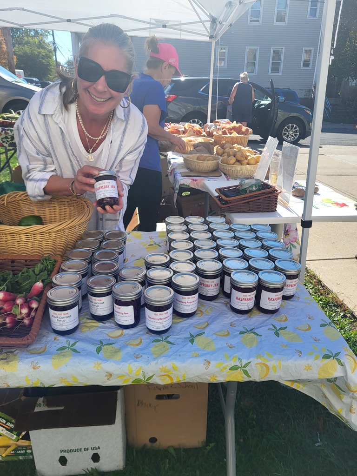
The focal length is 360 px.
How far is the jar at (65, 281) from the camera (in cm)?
93.4
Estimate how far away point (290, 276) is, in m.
1.002
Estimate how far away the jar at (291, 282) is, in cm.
103.8
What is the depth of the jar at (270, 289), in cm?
97.6
